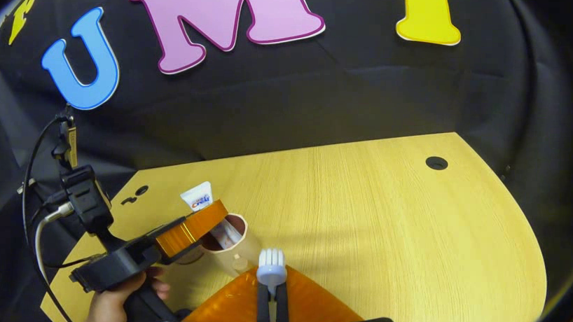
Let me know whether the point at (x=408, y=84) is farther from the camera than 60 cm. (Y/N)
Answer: N
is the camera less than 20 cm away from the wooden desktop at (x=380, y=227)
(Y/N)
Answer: N
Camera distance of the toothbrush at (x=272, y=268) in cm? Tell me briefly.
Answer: Looks like 11.5 cm.
